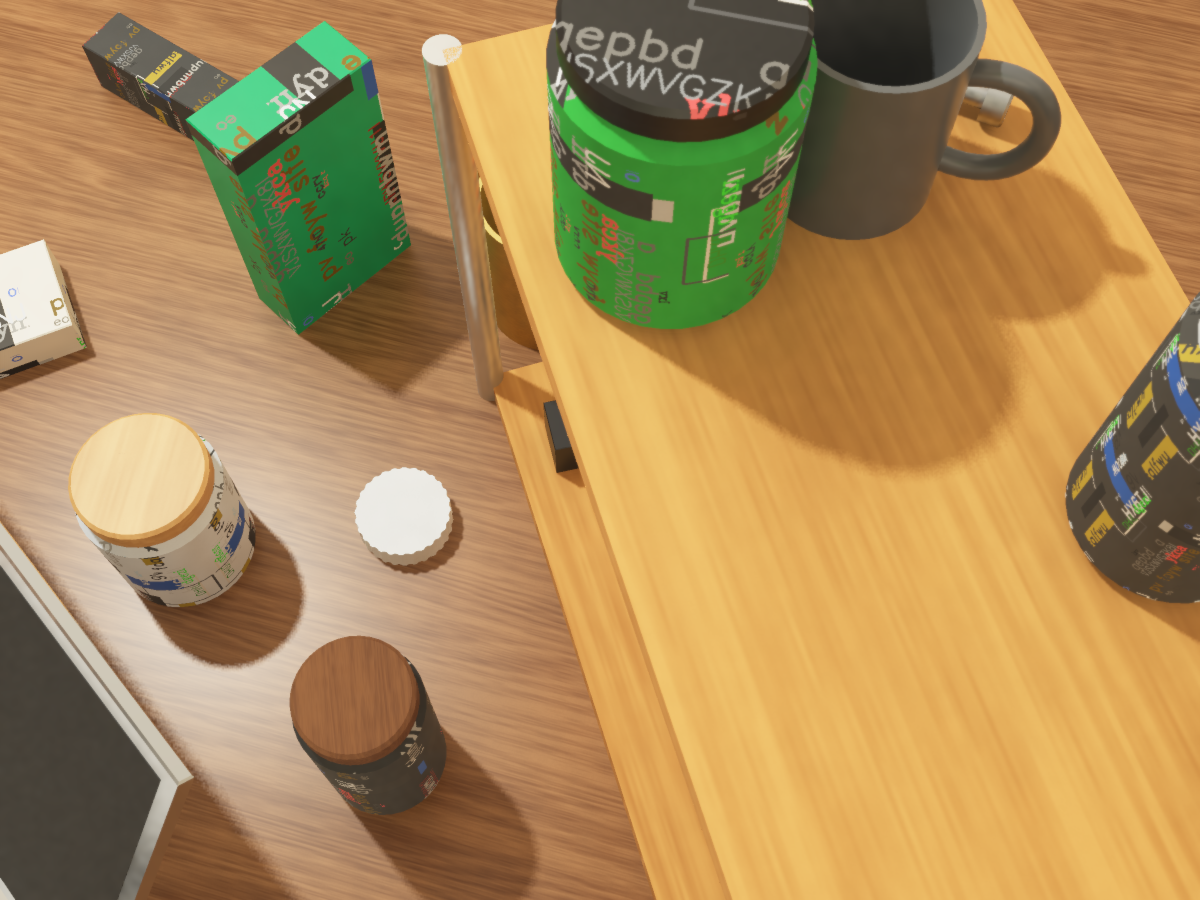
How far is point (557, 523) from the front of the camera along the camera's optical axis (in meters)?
0.80

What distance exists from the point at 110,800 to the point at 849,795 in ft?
1.08

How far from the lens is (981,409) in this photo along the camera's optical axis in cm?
50.8

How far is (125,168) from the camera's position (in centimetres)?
92.8

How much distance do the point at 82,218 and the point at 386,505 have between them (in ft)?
1.00

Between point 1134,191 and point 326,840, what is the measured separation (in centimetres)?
65.9

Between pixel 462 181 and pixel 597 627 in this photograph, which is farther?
pixel 597 627

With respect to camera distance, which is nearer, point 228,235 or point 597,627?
point 597,627

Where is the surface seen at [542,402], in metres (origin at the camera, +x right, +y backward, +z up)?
(-0.035, -0.832, 0.029)

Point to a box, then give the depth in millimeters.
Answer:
(305,175), 766 millimeters

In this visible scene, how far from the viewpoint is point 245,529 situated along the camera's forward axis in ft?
2.56

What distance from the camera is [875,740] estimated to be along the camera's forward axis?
1.491ft

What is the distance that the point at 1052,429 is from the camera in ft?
1.66

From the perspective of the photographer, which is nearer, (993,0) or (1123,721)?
(1123,721)

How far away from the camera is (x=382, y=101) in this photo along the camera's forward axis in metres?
0.95

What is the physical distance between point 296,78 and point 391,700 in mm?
335

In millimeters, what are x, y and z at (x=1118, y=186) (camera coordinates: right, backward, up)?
(208, -552, 106)

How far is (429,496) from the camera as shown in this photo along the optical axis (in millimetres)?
804
